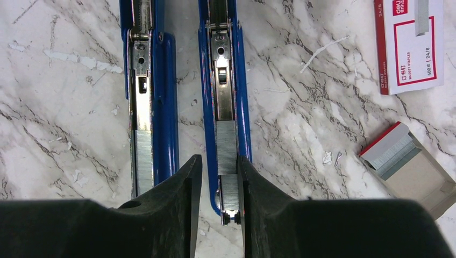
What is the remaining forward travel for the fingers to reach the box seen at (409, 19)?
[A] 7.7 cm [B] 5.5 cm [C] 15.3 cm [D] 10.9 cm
[A] 7.7 cm

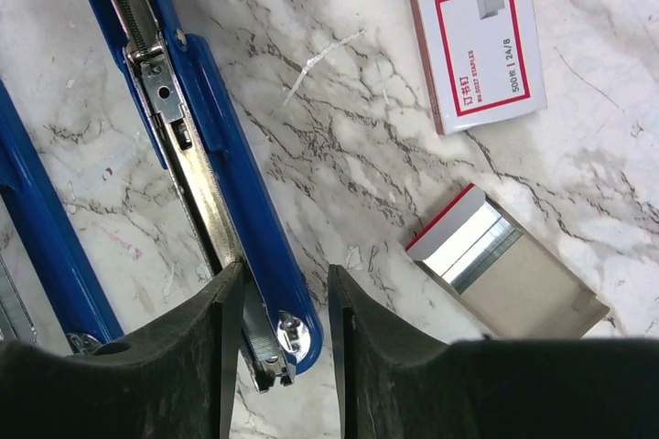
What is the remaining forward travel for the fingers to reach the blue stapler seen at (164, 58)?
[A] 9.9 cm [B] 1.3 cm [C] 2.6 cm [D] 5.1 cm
[D] 5.1 cm

